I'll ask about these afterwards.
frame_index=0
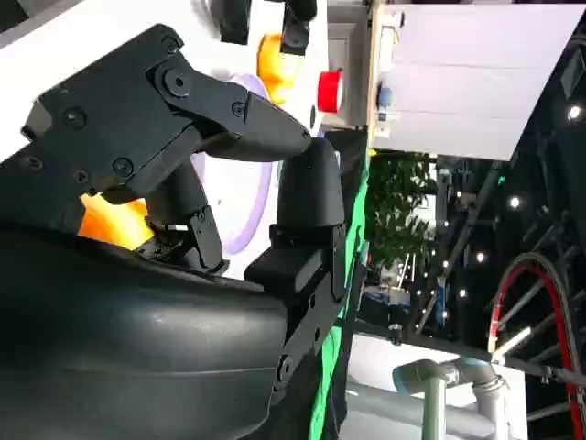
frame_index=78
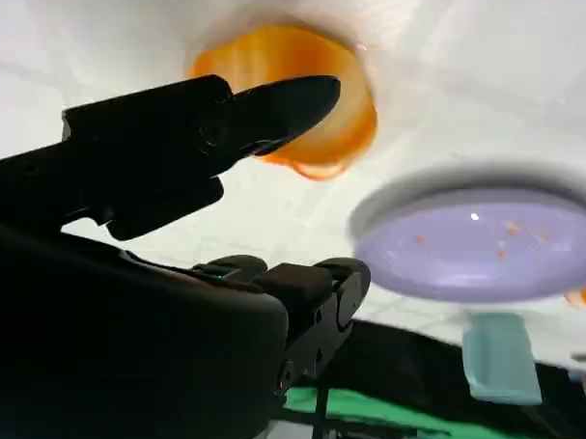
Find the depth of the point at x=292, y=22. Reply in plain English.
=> Approximately 177 mm.
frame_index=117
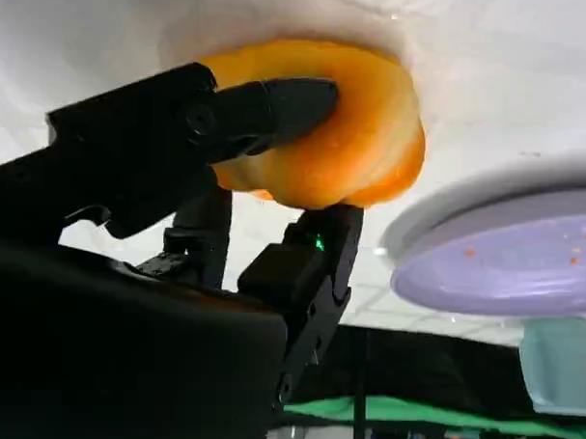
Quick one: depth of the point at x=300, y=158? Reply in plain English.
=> It's about 116 mm away.
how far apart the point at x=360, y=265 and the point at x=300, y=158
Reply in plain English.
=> Roughly 223 mm in a straight line.
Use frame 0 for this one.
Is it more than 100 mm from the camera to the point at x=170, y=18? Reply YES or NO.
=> YES
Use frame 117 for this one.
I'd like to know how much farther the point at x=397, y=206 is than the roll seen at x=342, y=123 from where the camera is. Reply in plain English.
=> 114 mm farther.
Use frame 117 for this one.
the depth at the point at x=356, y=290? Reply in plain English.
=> 383 mm, roughly.
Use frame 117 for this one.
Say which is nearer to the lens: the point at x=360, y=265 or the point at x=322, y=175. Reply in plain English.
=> The point at x=322, y=175 is closer to the camera.
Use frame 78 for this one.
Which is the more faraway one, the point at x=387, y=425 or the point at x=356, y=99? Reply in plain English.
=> Looks like the point at x=387, y=425.
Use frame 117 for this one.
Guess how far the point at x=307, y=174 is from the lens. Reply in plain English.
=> It's roughly 117 mm from the lens.
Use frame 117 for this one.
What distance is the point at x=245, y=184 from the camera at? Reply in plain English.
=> 135 mm.
